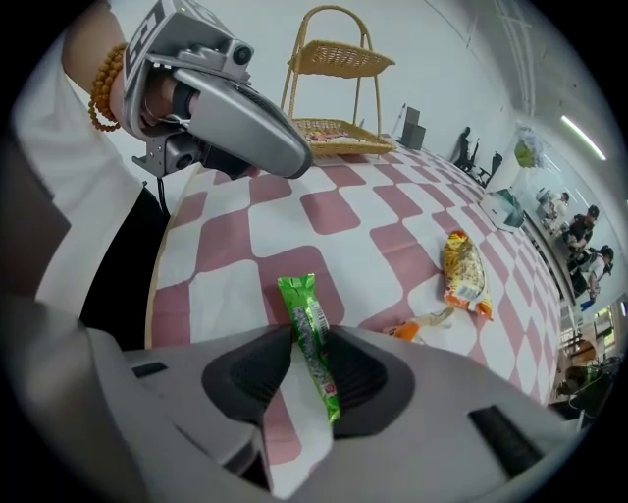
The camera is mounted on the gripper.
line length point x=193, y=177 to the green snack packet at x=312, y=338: 366 mm
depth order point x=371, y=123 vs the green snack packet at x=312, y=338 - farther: point x=371, y=123
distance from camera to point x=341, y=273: 136 mm
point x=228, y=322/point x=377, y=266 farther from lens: point x=377, y=266
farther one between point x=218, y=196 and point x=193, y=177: point x=193, y=177
